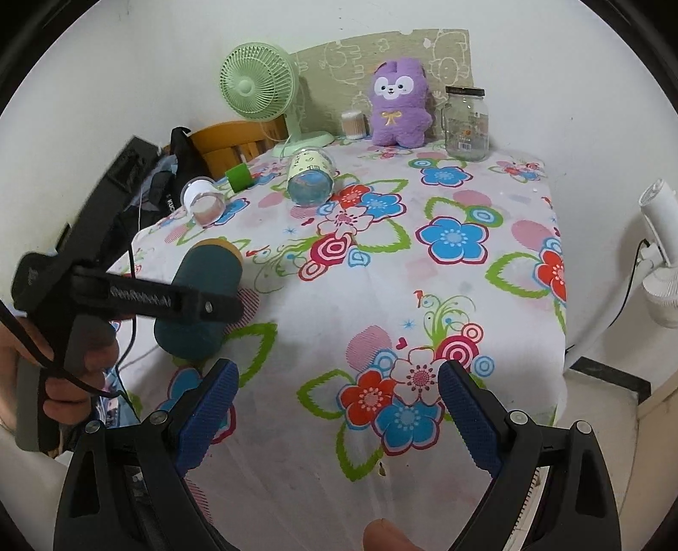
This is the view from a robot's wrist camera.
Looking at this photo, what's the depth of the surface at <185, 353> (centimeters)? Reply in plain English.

18.3 cm.

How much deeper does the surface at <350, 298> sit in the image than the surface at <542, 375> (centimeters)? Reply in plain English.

9.0 cm, approximately.

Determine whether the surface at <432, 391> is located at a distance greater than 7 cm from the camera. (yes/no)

Yes.

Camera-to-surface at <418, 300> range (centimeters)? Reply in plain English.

Looks like 20.6 cm.

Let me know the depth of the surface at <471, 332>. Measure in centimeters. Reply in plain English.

Somewhere near 17.3 cm.

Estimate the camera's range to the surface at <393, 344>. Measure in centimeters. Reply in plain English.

18.1 cm, roughly.

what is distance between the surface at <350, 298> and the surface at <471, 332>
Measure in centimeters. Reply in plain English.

Roughly 10.2 cm in a straight line.

